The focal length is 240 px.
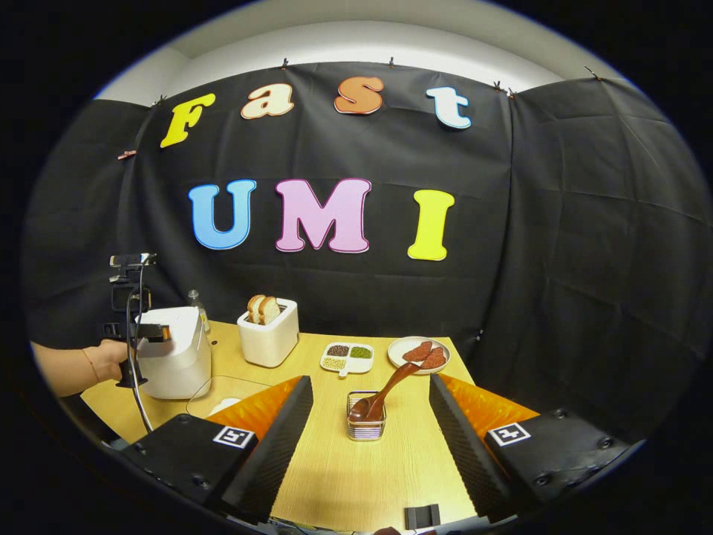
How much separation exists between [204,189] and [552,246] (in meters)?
1.347

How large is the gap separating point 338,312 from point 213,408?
0.643 meters

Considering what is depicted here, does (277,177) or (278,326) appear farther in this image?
(277,177)

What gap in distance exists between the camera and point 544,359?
23.70 inches

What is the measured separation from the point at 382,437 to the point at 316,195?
0.863 m

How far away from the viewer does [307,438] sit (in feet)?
1.226

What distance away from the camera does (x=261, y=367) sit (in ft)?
2.027

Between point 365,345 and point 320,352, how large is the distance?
14.9cm

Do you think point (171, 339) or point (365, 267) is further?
point (365, 267)

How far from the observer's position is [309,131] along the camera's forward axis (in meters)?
0.759

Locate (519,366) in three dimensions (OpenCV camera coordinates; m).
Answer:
(0.643, 0.447, 0.707)

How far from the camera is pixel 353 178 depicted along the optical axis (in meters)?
0.816

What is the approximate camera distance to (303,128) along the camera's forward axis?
0.755m

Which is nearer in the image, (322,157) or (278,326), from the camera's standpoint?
(278,326)

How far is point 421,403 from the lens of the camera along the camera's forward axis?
0.479m

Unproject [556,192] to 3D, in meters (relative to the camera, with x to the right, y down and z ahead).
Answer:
(0.708, -0.312, 0.586)

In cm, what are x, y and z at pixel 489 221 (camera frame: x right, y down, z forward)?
(53.5, -21.3, 84.3)

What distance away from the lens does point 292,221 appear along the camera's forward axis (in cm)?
86.4

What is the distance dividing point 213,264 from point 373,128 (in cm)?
89.0

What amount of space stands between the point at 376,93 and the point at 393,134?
0.767 feet

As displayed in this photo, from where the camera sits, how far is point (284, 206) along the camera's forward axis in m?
0.848
